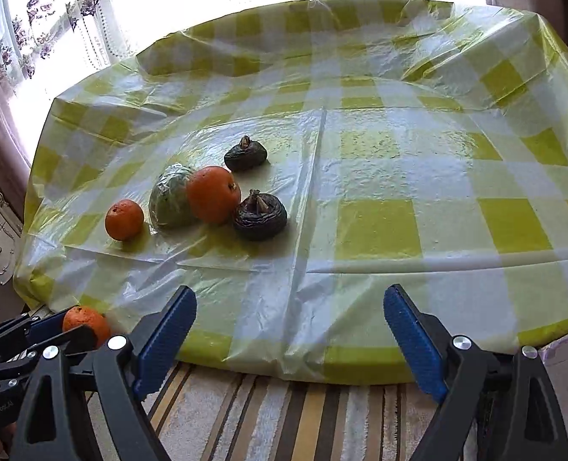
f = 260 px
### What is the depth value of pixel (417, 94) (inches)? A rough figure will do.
12

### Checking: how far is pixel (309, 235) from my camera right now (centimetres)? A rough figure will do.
18

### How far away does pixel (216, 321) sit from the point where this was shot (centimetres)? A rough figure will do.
15

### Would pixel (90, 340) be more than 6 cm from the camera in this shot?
yes

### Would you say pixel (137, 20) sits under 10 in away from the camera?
no

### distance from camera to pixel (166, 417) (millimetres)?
116

